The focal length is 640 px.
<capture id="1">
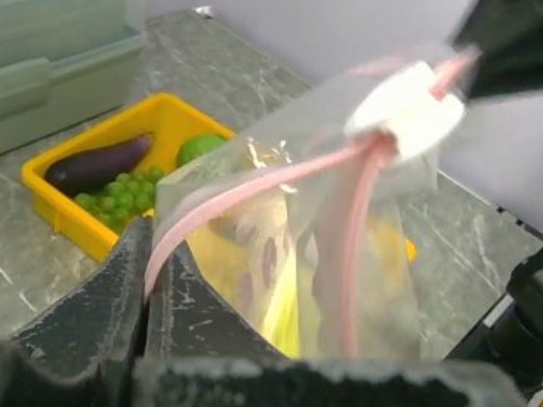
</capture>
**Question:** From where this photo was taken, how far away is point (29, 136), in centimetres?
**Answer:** 75.0 cm

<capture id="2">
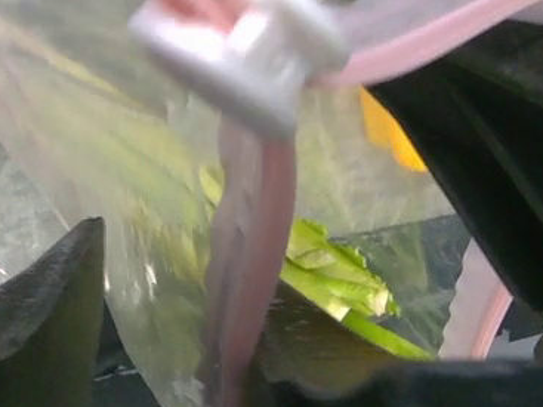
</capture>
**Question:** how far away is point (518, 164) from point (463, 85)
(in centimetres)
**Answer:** 1.8 cm

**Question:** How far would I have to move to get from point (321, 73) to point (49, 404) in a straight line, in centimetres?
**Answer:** 5.5 cm

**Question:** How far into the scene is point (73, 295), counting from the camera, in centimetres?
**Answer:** 9.9 cm

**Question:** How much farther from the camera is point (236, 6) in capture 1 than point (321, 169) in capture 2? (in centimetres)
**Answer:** 65.2 cm

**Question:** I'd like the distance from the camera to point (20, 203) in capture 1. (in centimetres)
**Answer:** 69.1 cm

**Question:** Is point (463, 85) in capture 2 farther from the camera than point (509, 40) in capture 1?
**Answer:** no

